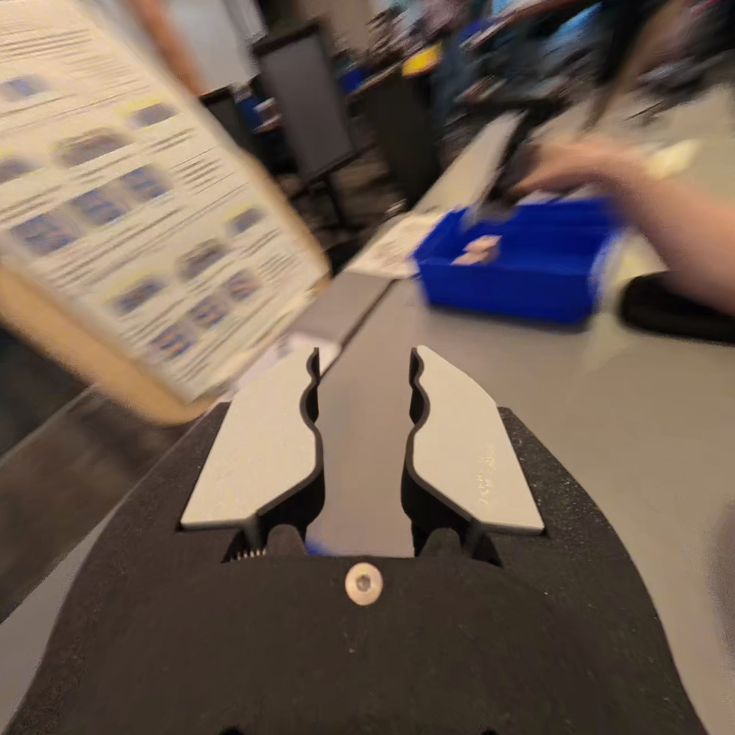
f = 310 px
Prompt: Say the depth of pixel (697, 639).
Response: approx. 24.0 centimetres

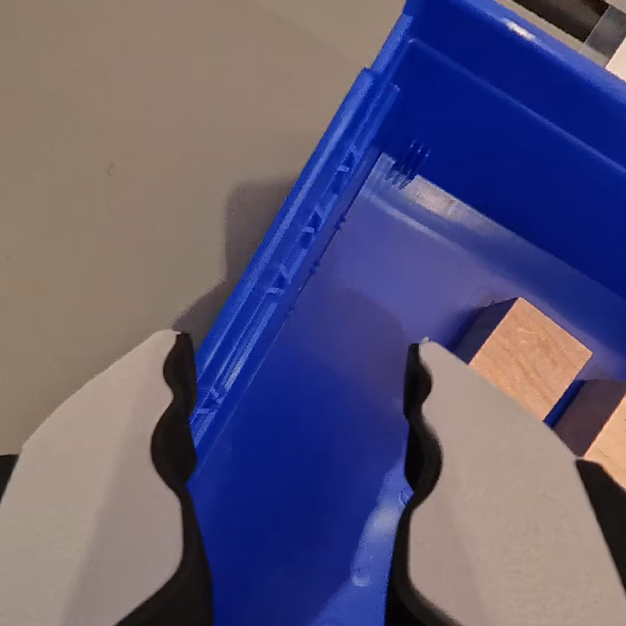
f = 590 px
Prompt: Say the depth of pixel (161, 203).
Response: approx. 27.5 centimetres

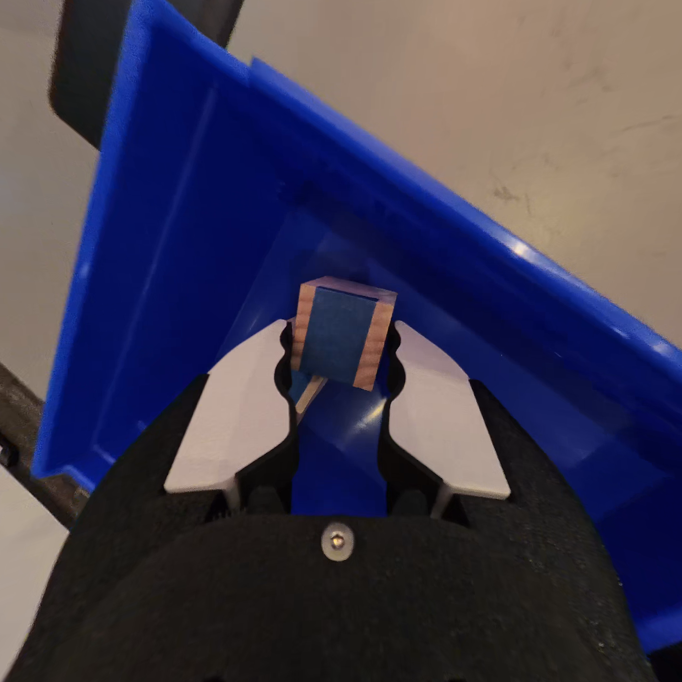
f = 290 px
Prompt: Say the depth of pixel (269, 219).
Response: approx. 16.6 centimetres

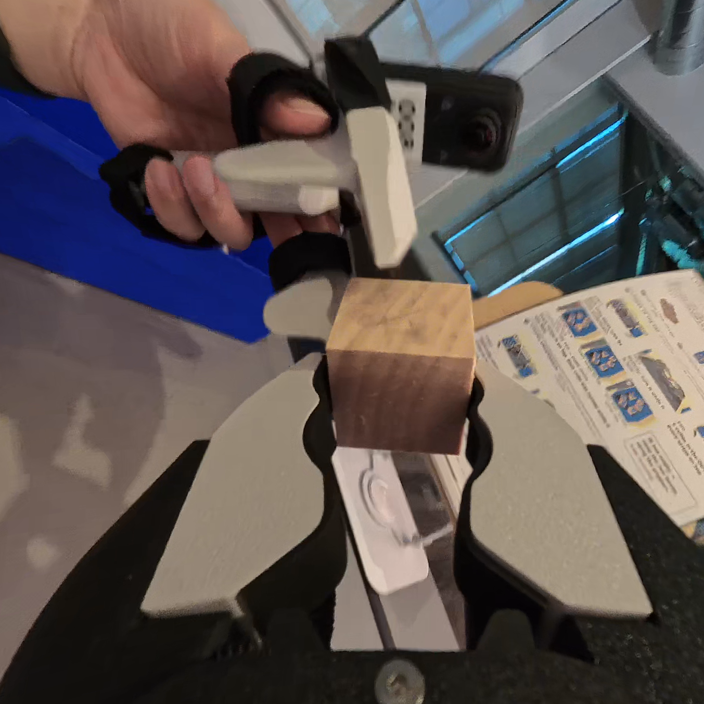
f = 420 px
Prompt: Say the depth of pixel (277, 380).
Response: approx. 11.4 centimetres

